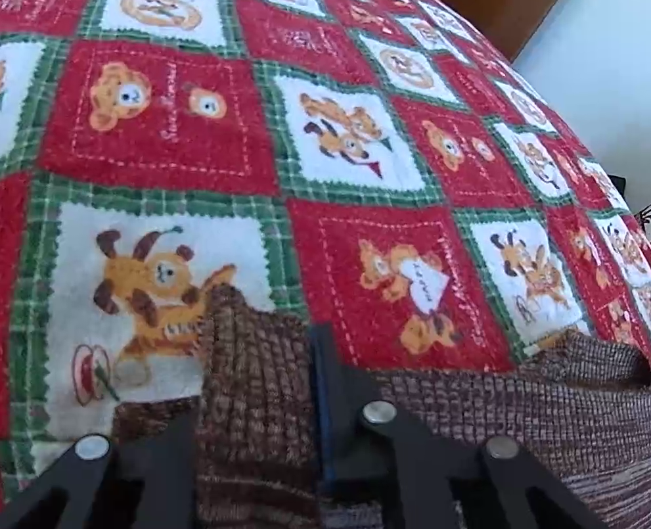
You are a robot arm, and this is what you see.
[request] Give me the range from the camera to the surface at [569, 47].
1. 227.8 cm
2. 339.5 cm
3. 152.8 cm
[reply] 3. 152.8 cm
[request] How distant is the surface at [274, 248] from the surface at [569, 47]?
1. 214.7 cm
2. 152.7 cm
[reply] 1. 214.7 cm
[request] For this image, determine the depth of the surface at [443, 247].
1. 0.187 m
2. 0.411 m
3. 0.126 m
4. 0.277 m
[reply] 1. 0.187 m
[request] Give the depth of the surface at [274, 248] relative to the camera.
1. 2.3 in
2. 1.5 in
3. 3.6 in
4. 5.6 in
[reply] 4. 5.6 in
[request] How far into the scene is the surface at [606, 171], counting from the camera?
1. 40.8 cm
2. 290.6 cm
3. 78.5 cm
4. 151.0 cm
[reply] 4. 151.0 cm
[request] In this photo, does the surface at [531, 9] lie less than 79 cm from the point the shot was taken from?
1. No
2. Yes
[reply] 1. No
